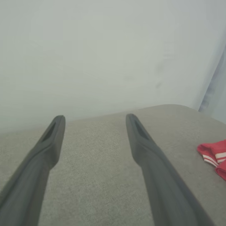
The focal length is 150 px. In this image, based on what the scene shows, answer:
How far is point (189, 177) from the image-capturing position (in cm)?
28.3

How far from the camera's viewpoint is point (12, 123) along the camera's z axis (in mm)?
495

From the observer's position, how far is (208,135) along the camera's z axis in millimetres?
428

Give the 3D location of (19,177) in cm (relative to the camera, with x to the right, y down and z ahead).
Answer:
(-3.7, 2.6, 6.0)

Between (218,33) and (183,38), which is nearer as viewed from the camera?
(183,38)

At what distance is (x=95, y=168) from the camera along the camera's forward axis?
0.885 ft

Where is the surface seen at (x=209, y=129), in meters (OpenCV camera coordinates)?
(0.276, 0.046, 0.461)

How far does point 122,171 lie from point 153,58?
57.5cm

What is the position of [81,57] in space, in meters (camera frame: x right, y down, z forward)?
(-0.109, -0.194, 0.524)

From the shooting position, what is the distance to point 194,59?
84.5cm

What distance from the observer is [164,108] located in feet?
1.86

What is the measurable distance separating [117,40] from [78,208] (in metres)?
0.54

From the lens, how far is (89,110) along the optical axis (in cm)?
64.1

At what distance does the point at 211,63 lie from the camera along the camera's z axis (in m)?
0.94

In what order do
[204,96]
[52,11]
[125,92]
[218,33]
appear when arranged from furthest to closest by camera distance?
[204,96]
[218,33]
[125,92]
[52,11]

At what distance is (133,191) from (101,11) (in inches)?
20.65

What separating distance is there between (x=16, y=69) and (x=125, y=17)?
16.09 inches

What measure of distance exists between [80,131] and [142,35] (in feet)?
1.56

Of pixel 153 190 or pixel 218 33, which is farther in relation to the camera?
pixel 218 33

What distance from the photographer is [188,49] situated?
0.79 meters

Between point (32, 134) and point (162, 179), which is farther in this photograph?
point (32, 134)

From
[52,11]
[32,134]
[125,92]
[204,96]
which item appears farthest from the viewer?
[204,96]

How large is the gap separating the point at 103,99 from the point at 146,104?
268 mm
